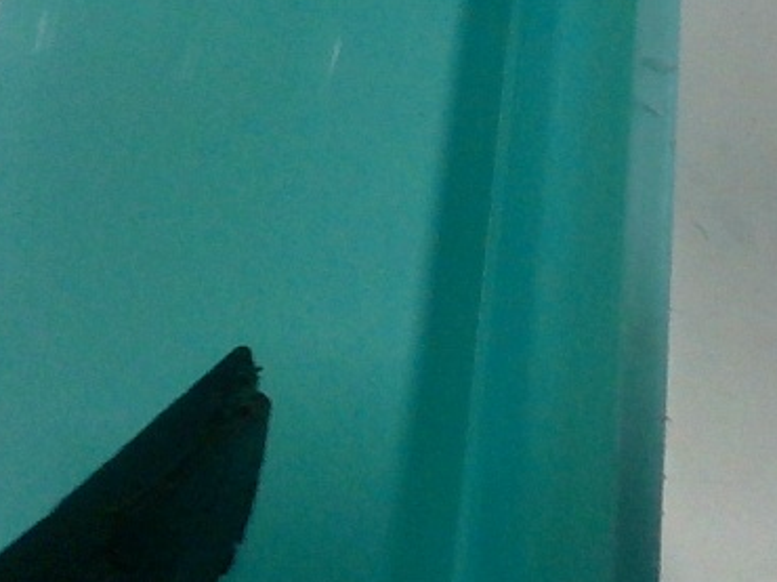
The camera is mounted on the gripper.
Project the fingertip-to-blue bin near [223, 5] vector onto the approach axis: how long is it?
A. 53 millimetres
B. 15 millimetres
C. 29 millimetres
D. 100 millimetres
D.
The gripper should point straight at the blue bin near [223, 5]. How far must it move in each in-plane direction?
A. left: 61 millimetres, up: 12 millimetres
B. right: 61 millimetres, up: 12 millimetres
A.
